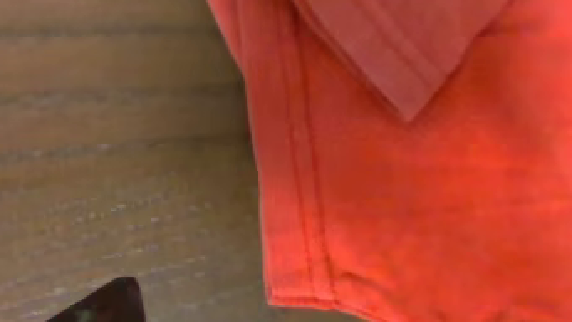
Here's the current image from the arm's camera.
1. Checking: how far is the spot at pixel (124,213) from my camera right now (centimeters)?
17.4
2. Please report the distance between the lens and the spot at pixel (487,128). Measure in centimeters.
16.7
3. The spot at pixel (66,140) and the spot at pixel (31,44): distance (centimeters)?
3.2
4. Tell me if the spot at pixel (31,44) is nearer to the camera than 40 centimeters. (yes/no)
yes
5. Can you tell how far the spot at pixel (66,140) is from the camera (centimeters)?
17.5
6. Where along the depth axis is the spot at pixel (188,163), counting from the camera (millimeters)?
175
